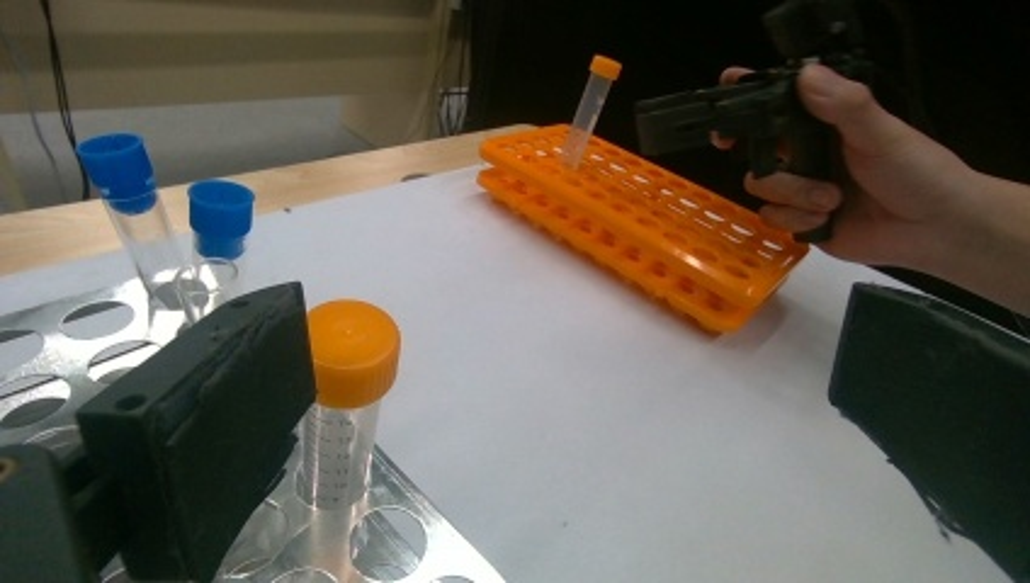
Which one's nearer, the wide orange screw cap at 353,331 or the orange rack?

wide orange screw cap

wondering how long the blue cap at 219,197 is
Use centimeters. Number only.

2.2

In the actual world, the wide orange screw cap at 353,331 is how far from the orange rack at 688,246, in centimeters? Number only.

28.5

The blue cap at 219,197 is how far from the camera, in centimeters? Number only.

14.5

